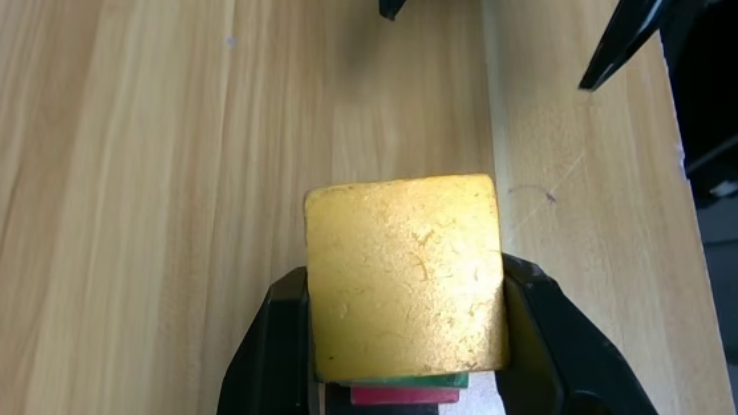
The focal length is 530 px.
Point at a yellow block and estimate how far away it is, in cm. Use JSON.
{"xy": [404, 253], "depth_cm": 11.5}
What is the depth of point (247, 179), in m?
0.261
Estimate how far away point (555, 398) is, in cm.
8.4
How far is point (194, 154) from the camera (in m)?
0.268
